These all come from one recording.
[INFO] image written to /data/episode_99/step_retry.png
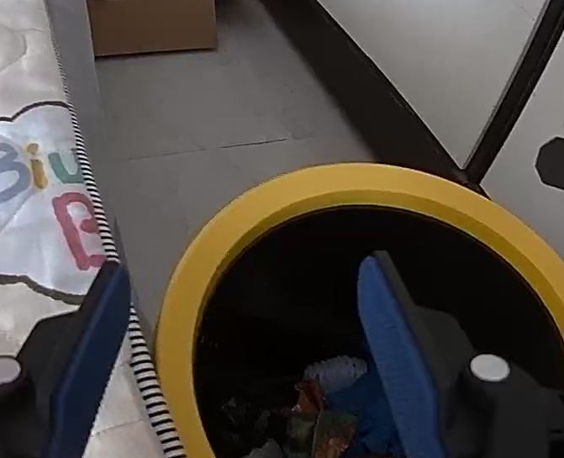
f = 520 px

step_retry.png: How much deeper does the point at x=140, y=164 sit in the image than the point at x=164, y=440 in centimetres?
85.2
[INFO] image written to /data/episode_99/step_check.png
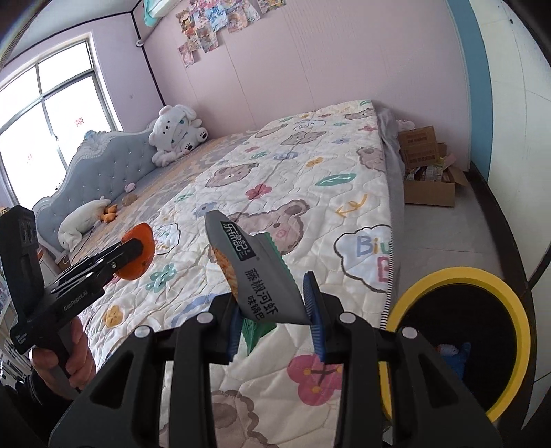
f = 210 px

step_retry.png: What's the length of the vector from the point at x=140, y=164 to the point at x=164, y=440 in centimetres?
91.4
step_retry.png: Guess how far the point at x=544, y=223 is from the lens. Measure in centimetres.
76.2
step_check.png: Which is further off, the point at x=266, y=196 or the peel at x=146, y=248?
point at x=266, y=196
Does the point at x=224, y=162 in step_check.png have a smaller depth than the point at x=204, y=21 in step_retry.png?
yes
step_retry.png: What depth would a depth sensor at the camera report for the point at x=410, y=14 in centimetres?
93.8
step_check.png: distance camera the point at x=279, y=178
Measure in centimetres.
66.1
